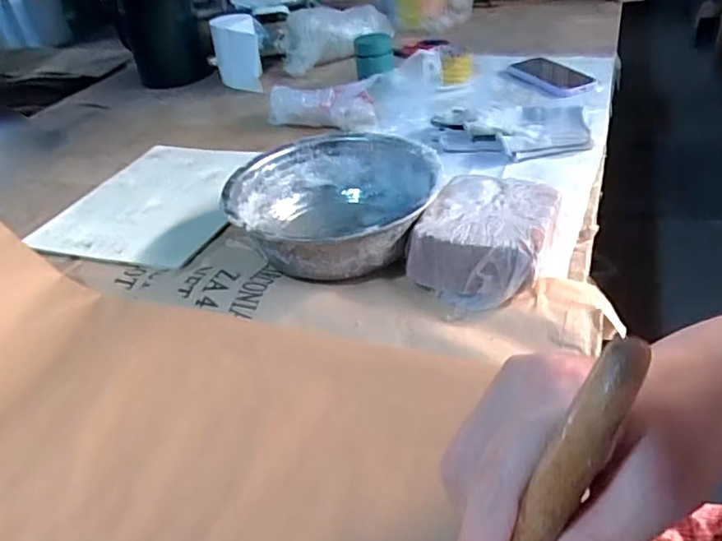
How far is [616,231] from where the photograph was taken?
1743mm

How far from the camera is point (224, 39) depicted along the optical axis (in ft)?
3.764

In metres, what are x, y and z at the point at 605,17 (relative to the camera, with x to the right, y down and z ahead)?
(0.539, -0.558, 1.219)

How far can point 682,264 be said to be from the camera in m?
1.632

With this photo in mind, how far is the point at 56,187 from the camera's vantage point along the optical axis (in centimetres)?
81.9

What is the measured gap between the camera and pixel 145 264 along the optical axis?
2.003 ft

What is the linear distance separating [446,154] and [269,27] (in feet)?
2.582

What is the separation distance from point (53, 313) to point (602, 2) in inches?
51.38

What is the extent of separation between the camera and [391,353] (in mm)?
440

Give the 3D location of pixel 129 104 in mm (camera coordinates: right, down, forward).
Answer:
(-466, -334, 1114)

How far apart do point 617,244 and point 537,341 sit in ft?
4.552

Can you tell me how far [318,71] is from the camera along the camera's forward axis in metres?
1.212

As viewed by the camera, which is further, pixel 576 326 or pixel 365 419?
pixel 576 326

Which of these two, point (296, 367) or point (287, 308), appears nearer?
point (296, 367)

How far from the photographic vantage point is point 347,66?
1205 mm

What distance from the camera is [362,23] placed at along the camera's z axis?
1206 mm

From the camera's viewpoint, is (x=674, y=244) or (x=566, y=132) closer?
(x=566, y=132)

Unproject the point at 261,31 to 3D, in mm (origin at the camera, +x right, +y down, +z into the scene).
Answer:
(-238, -575, 1330)

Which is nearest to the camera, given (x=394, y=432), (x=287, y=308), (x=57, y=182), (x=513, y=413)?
(x=513, y=413)

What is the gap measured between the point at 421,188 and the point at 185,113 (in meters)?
0.624

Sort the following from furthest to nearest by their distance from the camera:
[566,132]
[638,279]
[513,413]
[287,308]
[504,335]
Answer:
[638,279] → [566,132] → [287,308] → [504,335] → [513,413]

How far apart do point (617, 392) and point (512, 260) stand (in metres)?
0.316

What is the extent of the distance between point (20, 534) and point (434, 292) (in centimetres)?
35.6
